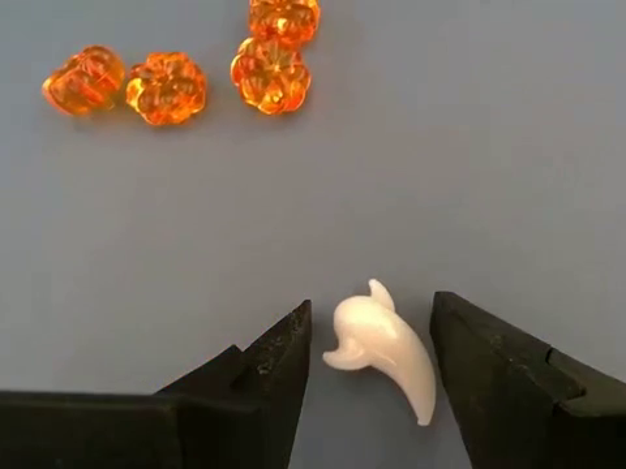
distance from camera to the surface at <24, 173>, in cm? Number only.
13.4

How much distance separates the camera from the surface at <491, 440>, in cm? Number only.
7.4

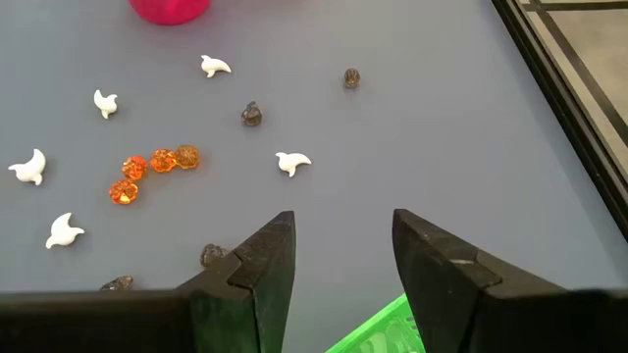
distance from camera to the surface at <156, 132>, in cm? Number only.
32.4

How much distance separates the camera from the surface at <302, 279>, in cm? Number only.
26.7

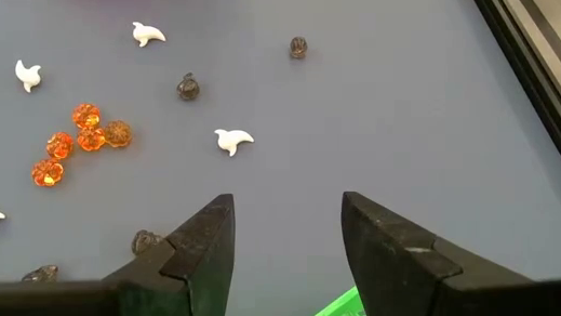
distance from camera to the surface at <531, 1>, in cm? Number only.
184.0

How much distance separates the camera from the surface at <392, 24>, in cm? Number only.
40.2

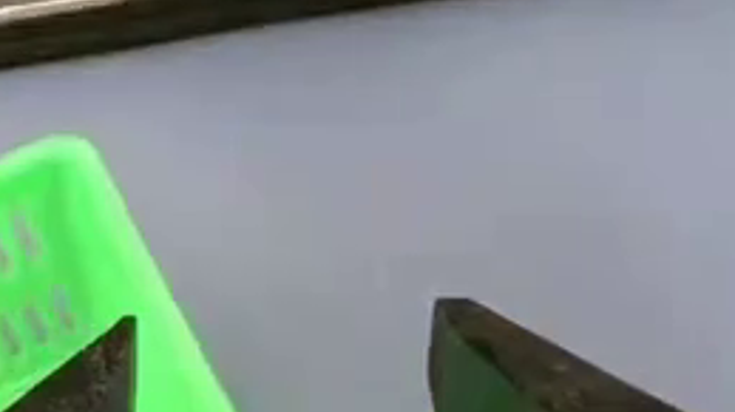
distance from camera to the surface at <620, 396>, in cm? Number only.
8.4

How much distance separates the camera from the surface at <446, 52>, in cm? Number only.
26.5

